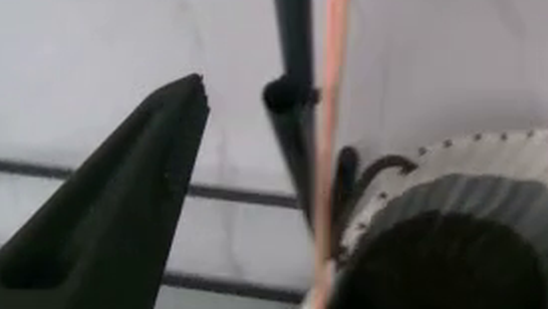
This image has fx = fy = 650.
The depth of the spot at pixel x=198, y=222 is 1.17m.
The camera is separated from the spot at pixel x=443, y=26 by 1.24m.
Comparing how far the spot at pixel x=495, y=72 and the spot at pixel x=393, y=206 are from the camera, the farther is the spot at pixel x=495, y=72.
The vector from the spot at pixel x=429, y=166 to the spot at pixel x=198, y=222 has a length of 0.52m.
Relative to the camera, the spot at pixel x=118, y=72 sits at a depth of 1.26m.
The camera sees the spot at pixel x=2, y=164 at a depth of 1.21m.
Along the camera's viewing axis, the spot at pixel x=429, y=166 is 0.76m out.
